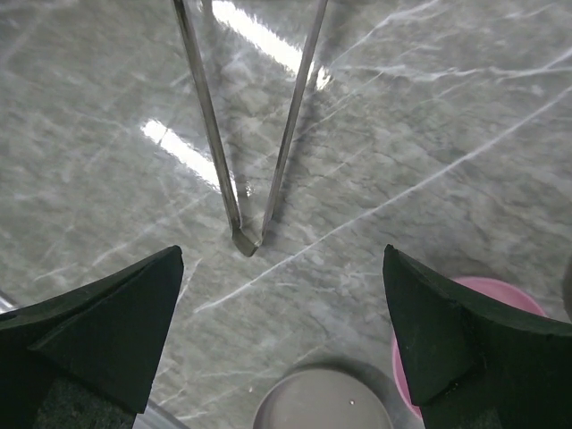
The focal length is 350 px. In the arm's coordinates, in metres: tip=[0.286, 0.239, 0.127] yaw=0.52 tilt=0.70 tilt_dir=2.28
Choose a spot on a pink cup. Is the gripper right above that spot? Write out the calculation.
Pink cup: at (497, 290)
Spot straight below the gripper: (312, 208)
Offset right in the image ≈ 0.132 m
Offset up in the image ≈ -0.051 m
Image right, in the arm's axes = (cos(yaw), sin(yaw)) = (cos(0.52), sin(0.52)) = (0.868, 0.497)
Image up, in the arm's axes = (-sin(yaw), cos(yaw)) = (-0.497, 0.868)
Move = offset right * image right + offset up * image up = 0.132 * (0.868, 0.497) + (-0.051) * (-0.497, 0.868) = (0.140, 0.021) m
New position = tip + move = (0.286, 0.239) + (0.140, 0.021) = (0.426, 0.260) m
Distance to move = sqrt(0.140^2 + 0.021^2) = 0.142 m
Lined up (within 0.02 m)? 0.142 >= 0.02, so no
